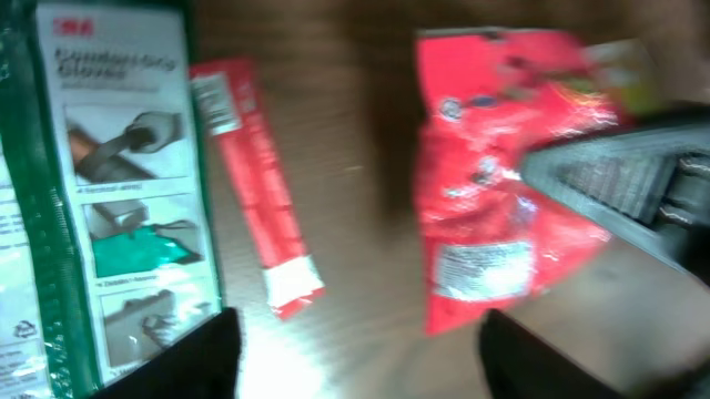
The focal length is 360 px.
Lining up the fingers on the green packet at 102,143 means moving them 12 centimetres to the left and 2 centimetres up.
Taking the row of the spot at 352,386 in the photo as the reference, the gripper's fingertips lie above it.
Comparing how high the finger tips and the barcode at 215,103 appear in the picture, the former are lower.
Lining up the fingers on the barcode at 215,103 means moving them 8 centimetres to the left and 3 centimetres up.
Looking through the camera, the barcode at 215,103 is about 20 centimetres away.
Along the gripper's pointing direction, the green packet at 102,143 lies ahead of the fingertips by 10 centimetres.
